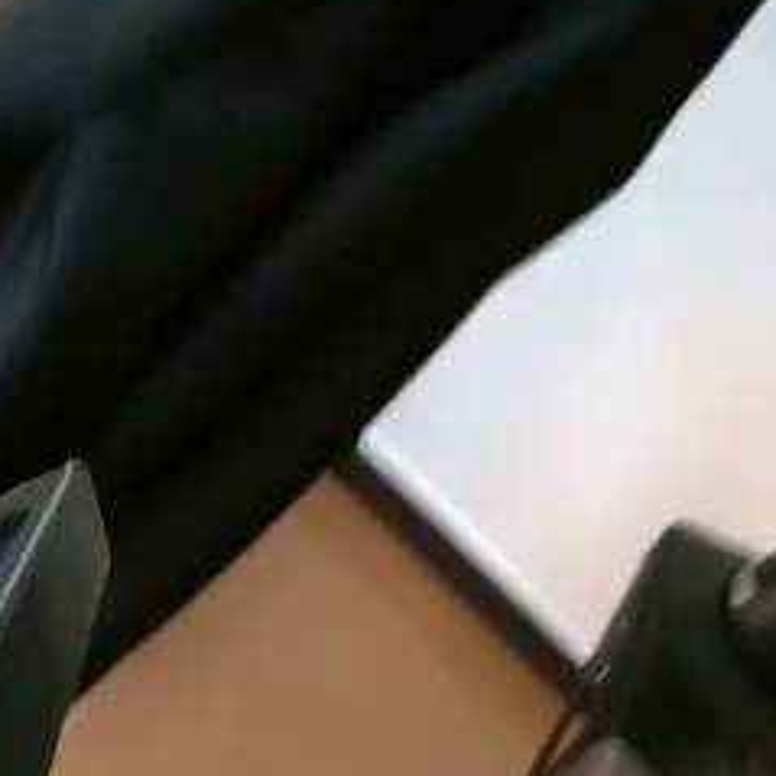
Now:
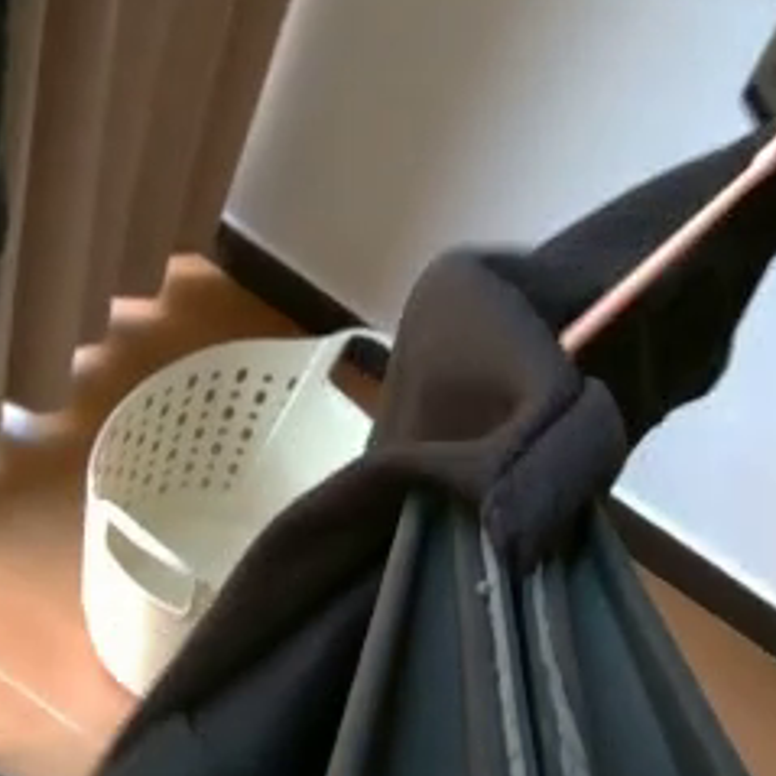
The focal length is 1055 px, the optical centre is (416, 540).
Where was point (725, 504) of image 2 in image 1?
[462, 462]
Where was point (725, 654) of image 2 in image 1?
[438, 614]
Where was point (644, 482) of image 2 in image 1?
[385, 427]
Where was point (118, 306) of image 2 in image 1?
out of view
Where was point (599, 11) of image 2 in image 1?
out of view
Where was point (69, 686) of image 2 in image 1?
out of view
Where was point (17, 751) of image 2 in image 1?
out of view
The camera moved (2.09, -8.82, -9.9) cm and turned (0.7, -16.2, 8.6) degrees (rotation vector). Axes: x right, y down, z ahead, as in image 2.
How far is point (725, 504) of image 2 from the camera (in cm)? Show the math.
In image 1: (462, 462)
Lens distortion: small
Corrected for the turn = (462, 462) rotated by (-0.7, 16.2, -8.6) degrees = (759, 442)
Shift in y = 442 − 504 = -62 px
Pixels from centre = 442 − 540 = -98 px
Depth = (focal length × move down − pixels from centre × move ahead) ÷ shift = (1055 × (-8.82) − (-98) × (-9.9)) ÷ (-62) = (-9305.1 − 970.2) ÷ (-62) = -10275.3 ÷ (-62) = 165.7 cm
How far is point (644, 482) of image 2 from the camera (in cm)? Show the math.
In image 1: (385, 427)
Lens distortion: small
Corrected for the turn = (385, 427) rotated by (-0.7, 16.2, -8.6) degrees = (671, 420)
Shift in y = 420 − 482 = -62 px
Pixels from centre = 420 − 540 = -120 px
Depth = (focal length × move down − pixels from centre × move ahead) ÷ shift = (1055 × (-8.82) − (-120) × (-9.9)) ÷ (-62) = (-9305.1 − 1188) ÷ (-62) = -10493.1 ÷ (-62) = 169.2 cm
